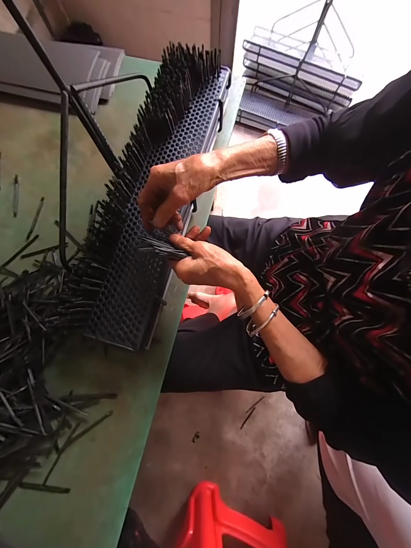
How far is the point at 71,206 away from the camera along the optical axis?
50.4cm

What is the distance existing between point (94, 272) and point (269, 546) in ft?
3.44

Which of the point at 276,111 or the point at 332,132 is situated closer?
the point at 332,132

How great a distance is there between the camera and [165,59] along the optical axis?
16.82 inches

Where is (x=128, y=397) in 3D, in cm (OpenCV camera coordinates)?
(-14.5, 23.4, 41.1)

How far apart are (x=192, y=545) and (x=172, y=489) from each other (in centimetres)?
18.9

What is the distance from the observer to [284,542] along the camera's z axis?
752mm

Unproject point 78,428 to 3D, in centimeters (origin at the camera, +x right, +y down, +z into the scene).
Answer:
(-23.3, 28.2, 39.8)

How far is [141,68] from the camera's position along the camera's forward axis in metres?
0.59

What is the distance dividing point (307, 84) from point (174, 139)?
115.3 cm

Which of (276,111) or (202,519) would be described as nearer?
(202,519)

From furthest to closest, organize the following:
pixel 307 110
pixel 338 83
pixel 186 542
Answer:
pixel 307 110 > pixel 338 83 > pixel 186 542

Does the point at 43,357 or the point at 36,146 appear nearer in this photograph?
the point at 43,357

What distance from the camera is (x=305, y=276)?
14.06 inches

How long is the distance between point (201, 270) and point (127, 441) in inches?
13.71

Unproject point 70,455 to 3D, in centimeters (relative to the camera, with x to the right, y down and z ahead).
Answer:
(-24.3, 32.6, 39.0)

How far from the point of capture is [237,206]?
116.3cm

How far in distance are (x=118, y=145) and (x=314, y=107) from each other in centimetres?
126.4

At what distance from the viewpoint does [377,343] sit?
20.6cm

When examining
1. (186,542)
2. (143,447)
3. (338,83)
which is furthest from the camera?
(338,83)

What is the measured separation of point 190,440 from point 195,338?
2.293 feet

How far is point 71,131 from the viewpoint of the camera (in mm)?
517

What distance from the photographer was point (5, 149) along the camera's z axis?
538 millimetres
